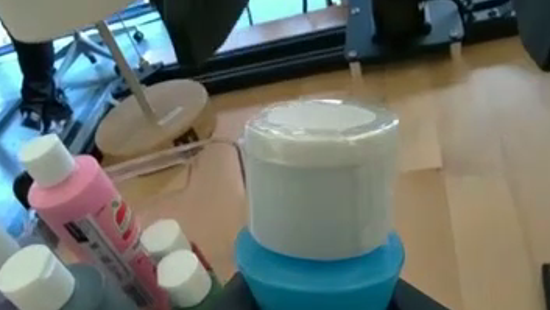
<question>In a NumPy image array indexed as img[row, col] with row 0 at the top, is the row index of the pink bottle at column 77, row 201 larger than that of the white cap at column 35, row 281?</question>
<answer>no</answer>
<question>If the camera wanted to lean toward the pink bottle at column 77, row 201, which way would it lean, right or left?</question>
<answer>left</answer>
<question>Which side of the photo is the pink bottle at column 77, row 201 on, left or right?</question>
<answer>left</answer>
